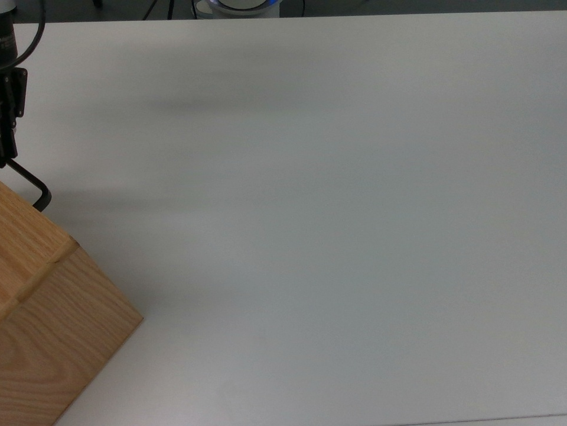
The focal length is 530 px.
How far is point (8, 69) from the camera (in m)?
0.606
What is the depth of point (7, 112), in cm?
61.7
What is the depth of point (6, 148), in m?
0.645
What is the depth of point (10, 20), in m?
0.553
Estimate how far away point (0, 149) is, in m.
0.617
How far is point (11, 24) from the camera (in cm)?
55.4
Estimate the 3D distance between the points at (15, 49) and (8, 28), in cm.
2.6
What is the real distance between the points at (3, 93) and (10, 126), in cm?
4.4
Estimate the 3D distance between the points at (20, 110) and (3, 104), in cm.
2.8
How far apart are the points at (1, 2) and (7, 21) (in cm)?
2.9
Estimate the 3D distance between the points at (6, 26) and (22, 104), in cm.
12.1
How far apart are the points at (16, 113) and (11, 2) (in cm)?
14.8
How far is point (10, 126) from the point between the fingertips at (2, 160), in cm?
4.6
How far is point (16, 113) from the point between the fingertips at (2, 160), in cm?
6.0
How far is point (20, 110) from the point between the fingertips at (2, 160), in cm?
6.5
